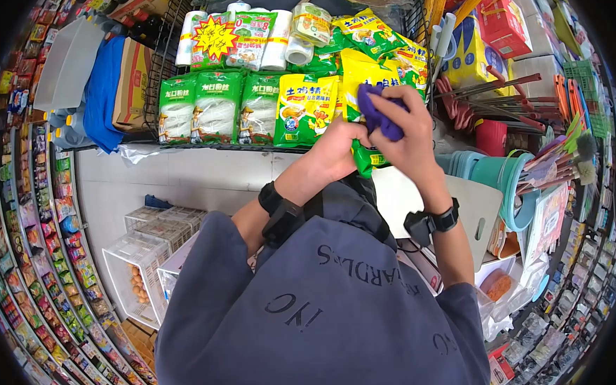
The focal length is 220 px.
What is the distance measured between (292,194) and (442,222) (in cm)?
24.4

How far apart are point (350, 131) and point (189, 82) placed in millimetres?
488

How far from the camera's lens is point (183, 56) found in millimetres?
483

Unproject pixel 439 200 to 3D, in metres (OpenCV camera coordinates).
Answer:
(0.196, 0.010, 0.279)

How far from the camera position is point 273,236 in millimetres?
312

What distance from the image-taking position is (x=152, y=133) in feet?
1.792

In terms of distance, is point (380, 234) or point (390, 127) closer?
point (390, 127)

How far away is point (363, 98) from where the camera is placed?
26.1 cm

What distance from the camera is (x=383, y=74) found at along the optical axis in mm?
272

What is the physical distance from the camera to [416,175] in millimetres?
271

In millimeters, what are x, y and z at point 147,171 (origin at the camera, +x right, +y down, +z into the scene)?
(-1190, -161, 1270)

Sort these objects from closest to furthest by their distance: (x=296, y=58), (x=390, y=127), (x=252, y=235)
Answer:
(x=390, y=127) < (x=252, y=235) < (x=296, y=58)

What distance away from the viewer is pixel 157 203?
50.17 inches

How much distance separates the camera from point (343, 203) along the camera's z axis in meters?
0.381

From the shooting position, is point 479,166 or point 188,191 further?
point 188,191

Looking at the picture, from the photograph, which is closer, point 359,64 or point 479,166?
point 359,64

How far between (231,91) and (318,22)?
0.312 metres

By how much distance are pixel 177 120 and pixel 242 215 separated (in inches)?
14.96

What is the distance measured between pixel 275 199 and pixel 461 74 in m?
1.217

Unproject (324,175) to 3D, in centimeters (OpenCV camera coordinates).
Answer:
(2.5, -2.5, 31.5)

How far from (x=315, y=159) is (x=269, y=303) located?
19.8 cm

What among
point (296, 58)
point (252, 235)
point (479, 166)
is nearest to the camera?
point (252, 235)

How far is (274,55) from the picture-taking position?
507mm
